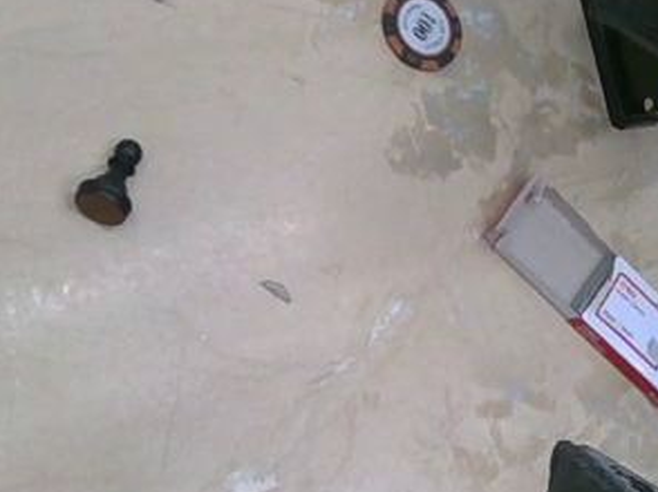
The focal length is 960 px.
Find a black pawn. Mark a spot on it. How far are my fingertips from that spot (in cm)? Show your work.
Where the fingertips would meet: pixel (264, 459), depth ≈ 14.8 cm
Black pawn: pixel (101, 191), depth ≈ 34.9 cm
Ahead = object depth - fingertip depth = 34.9 - 14.8 = 20.1 cm
Right of the fingertips ≈ -7.0 cm
Down from the fingertips ≈ -6.4 cm
Total distance = √(ahead² + right² + down²) = √(20.1² + (-7.0)² + (-6.4)²) = 22.2 cm
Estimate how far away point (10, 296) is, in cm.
34.7
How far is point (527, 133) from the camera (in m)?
0.450
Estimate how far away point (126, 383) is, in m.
0.361
